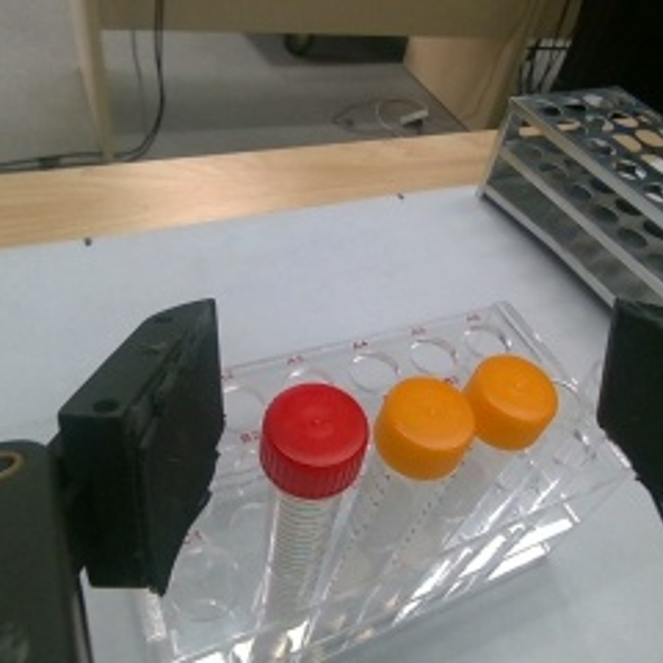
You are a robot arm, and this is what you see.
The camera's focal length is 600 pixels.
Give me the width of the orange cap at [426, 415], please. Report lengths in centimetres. Maybe 2.0cm.
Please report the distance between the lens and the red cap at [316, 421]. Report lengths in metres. Roughly 0.115m from the viewpoint.
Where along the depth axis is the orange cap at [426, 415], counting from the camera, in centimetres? It's about 12.8cm away.
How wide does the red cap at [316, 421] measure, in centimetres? Best guess: 1.9cm.
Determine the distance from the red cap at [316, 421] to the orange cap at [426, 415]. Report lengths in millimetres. It comes to 26mm.
